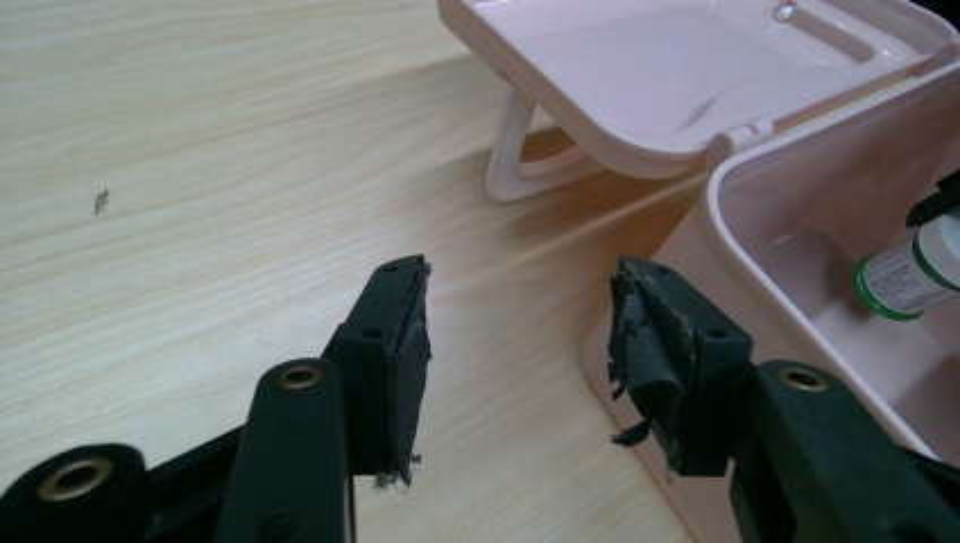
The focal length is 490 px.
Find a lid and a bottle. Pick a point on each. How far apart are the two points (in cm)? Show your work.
Lid: at (655, 73), depth ≈ 22.8 cm
Bottle: at (909, 277), depth ≈ 24.1 cm
Gap in the image plane ≈ 16.1 cm
Depth gap = 24.1 - 22.8 = 1.3 cm
Total distance = √(gap in the image plane² + depth gap²) = √(16.1² + 1.3²) = 16.2 cm
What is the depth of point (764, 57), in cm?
24.7
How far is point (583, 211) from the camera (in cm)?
29.8
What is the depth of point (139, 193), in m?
0.255
